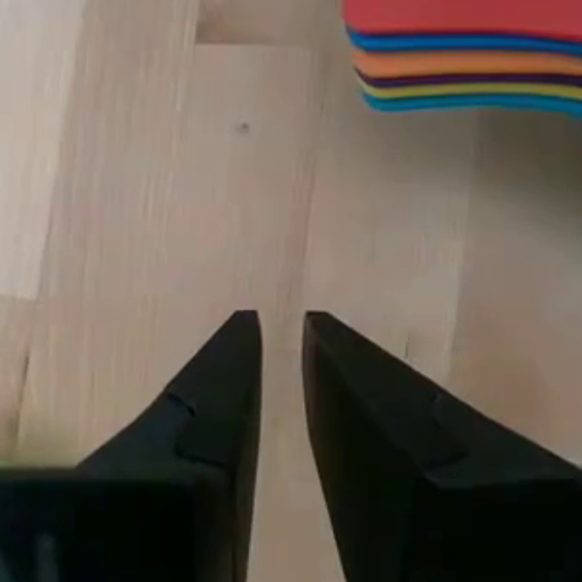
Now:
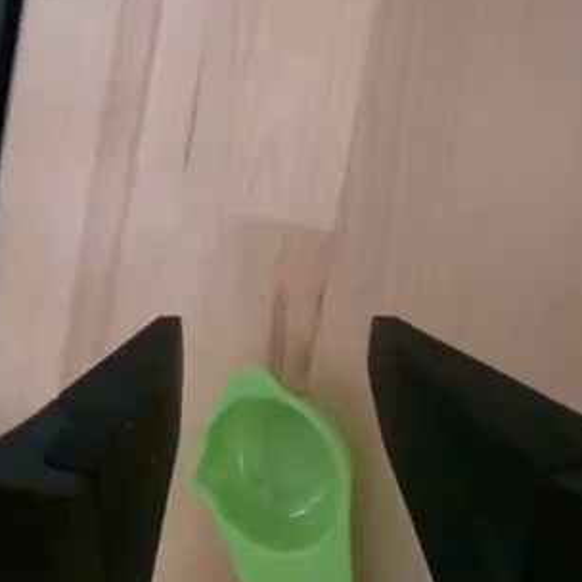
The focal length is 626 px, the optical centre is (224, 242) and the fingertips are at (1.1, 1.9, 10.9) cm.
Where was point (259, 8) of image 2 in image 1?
out of view
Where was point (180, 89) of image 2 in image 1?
out of view
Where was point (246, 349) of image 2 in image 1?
out of view
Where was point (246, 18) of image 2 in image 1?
out of view
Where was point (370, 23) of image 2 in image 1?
[65, 111]
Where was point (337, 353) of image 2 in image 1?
[41, 418]
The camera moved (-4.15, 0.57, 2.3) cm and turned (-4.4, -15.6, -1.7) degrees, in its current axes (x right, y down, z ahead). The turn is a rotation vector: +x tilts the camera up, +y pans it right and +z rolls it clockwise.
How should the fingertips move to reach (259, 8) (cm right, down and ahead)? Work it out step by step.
Same point in image 1: out of view, so can't triangulate
Depth by eye ~ 22.9 cm
Right of the camera = (x - centre x) * depth / focal length = (259 - 224) * 22.9 / 626 = 1.3 cm
Down from the camera = (y - centre y) * depth / focal length = (8 - 242) * 22.9 / 626 = -8.6 cm
Offset = (right, down, depth) - fingertips = (1.3, -8.6, 22.9) - (1.1, 1.9, 10.9) = (0.2, -10.5, 12.0) cm
Between the fingers? no
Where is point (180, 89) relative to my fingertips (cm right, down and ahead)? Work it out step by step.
Same point in image 1: out of view, so can't triangulate
Depth by eye ~ 24.8 cm
Right of the camera = (x - centre x) * depth / focal length = (180 - 224) * 24.8 / 626 = -1.7 cm
Down from the camera = (y - centre y) * depth / focal length = (89 - 242) * 24.8 / 626 = -6.1 cm
Offset = (right, down, depth) - fingertips = (-1.7, -6.1, 24.8) - (1.1, 1.9, 10.9) = (-2.8, -8.0, 13.9) cm
Between the fingers? no
